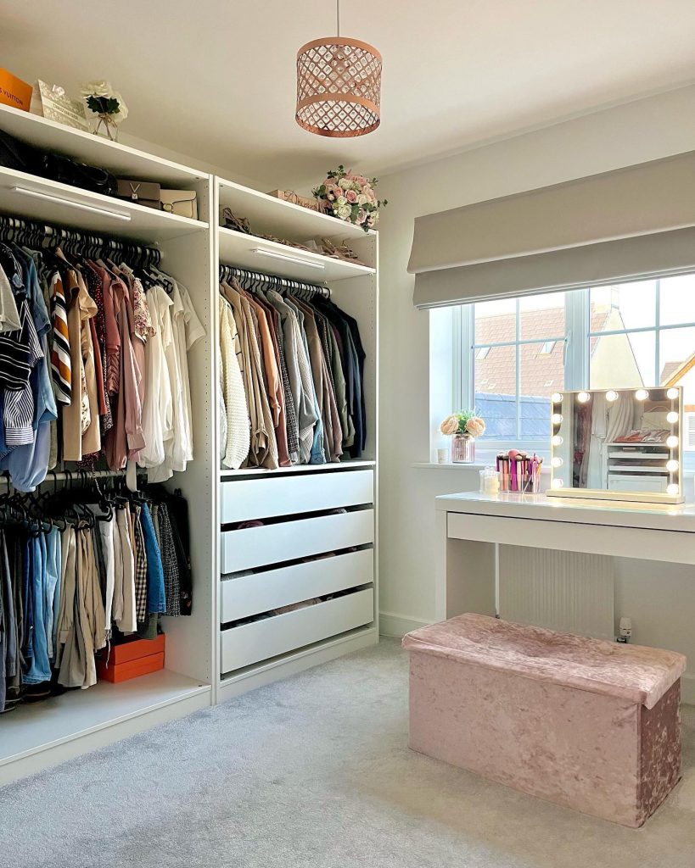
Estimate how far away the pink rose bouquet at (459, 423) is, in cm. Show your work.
Endpoints: (440, 425), (485, 428)
Real size ≈ 23.1 cm
Apparent size = √((485 - 440)² + (428 - 425)²) = 45 px
Focal length ≈ 700 px
Depth = focal length · real size / apparent size = 700 · 23.1 / 45 = 359.3 cm
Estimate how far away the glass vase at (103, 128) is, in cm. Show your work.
Endpoints: (109, 116), (109, 140)
Real size ≈ 8.7 cm
Apparent size = 140 - 116 = 24 px
Depth = focal length · real size / apparent size = 700 · 8.7 / 24 = 253.7 cm
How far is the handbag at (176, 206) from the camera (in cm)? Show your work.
Endpoints: (159, 201), (197, 201)
Real size ≈ 14.6 cm
Apparent size = 197 - 159 = 38 px
Depth = focal length · real size / apparent size = 700 · 14.6 / 38 = 268.9 cm
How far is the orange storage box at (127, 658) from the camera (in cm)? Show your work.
Endpoints: (97, 670), (164, 649)
Real size ≈ 28.9 cm
Apparent size = √((164 - 97)² + (670 - 649)²) = 70 px
Depth = focal length · real size / apparent size = 700 · 28.9 / 70 = 289.0 cm
